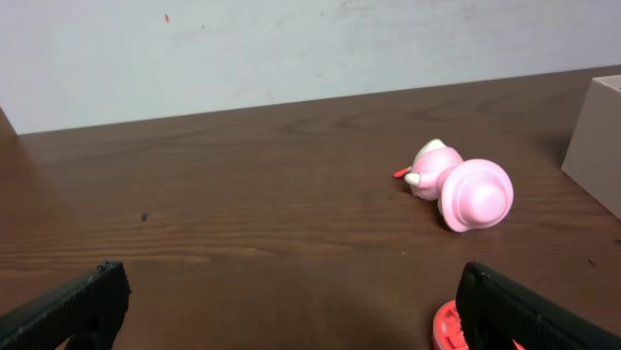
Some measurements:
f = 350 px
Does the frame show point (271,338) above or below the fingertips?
Below.
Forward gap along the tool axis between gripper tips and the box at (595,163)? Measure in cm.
Roughly 21.6 cm.
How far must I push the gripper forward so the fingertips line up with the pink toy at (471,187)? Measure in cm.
Roughly 18.2 cm.
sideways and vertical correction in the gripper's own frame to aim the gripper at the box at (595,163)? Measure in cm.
28.9 cm right, then 7.4 cm down.
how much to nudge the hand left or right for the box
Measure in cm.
28.9 cm right.
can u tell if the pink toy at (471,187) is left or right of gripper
Right.
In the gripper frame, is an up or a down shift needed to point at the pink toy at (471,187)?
Down.
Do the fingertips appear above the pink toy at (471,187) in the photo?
No.
